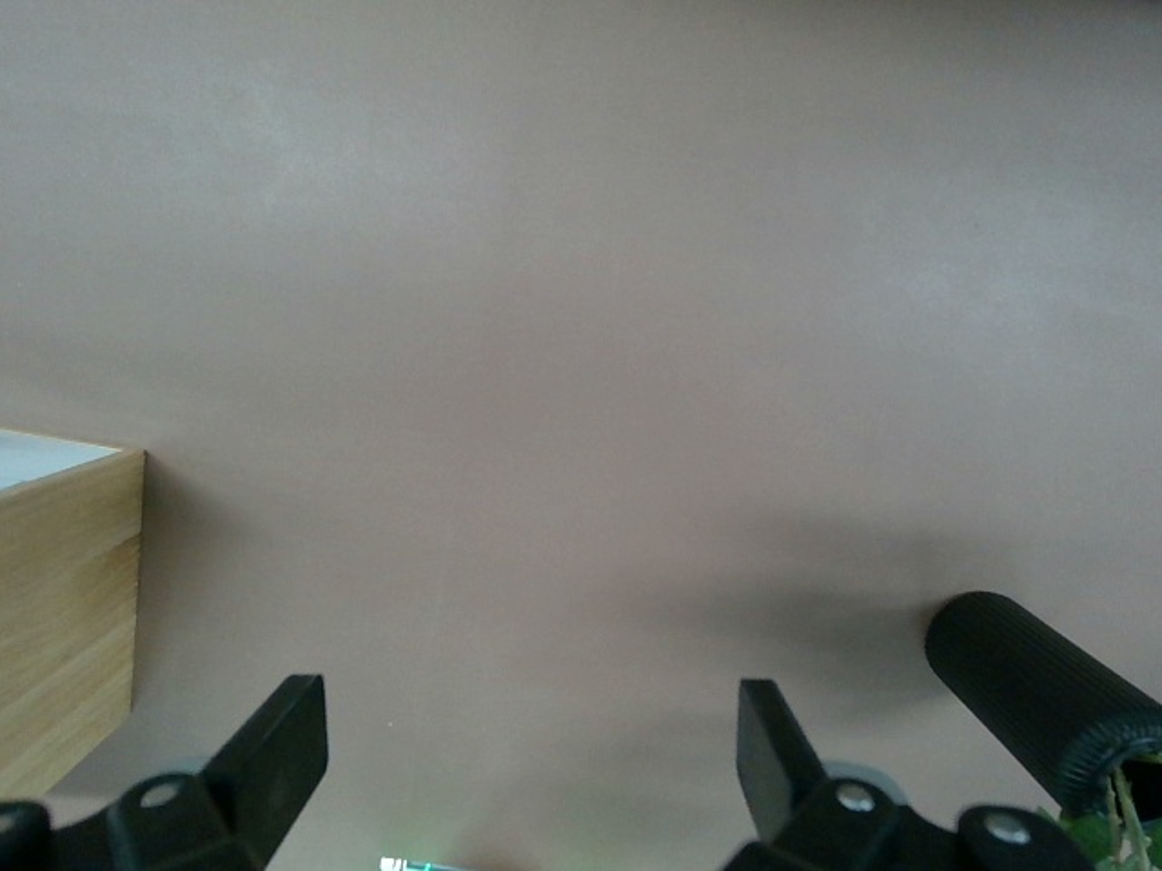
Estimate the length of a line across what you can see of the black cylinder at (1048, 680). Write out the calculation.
True size ≈ 8.4 cm
Edges: (996, 733), (1079, 650)
Size in the image = √((1079 - 996)² + (733 - 650)²) = 117 px
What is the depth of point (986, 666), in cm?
54.0
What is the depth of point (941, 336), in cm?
57.6
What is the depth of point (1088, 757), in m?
0.426
